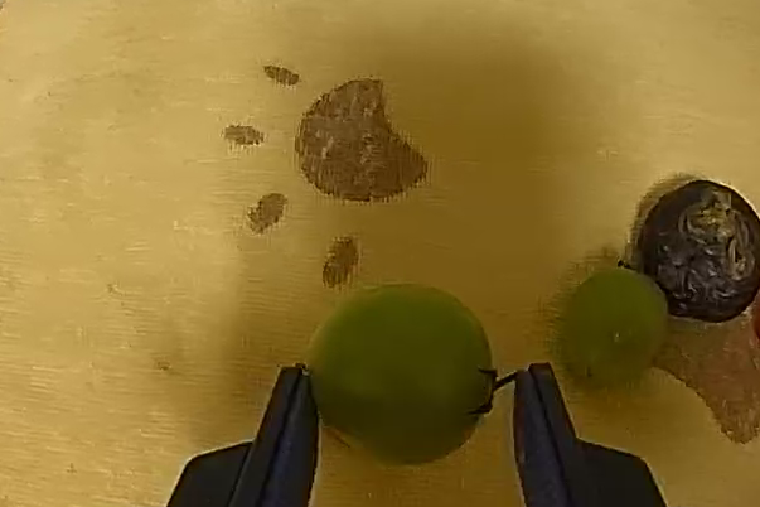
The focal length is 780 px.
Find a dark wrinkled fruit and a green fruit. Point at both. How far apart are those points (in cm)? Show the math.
Dark wrinkled fruit: at (700, 242), depth ≈ 20.3 cm
Green fruit: at (398, 362), depth ≈ 11.7 cm
Offset in the image plane ≈ 8.2 cm
Depth offset = 20.3 − 11.7 = 8.6 cm
Total distance = √(offset in the image plane² + depth offset²) = √(8.2² + 8.6²) = 11.9 cm
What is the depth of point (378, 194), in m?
0.220
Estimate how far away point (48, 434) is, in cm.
17.2
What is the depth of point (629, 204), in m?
0.227
